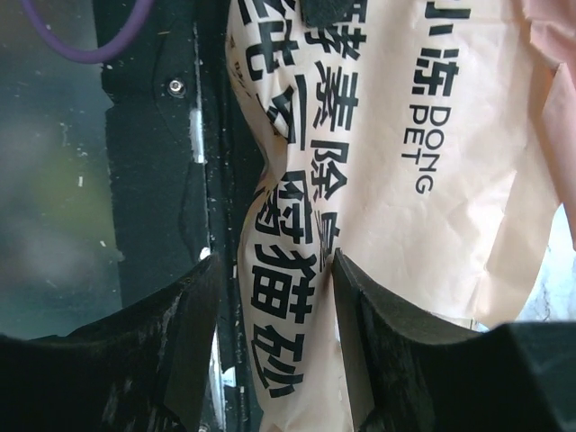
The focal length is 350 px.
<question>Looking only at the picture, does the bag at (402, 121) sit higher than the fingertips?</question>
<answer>Yes</answer>
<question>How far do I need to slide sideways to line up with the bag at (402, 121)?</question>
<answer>Right 2.3 inches</answer>
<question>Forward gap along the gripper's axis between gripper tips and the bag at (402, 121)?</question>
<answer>Approximately 2.2 inches</answer>
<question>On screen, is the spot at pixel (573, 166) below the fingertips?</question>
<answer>No</answer>
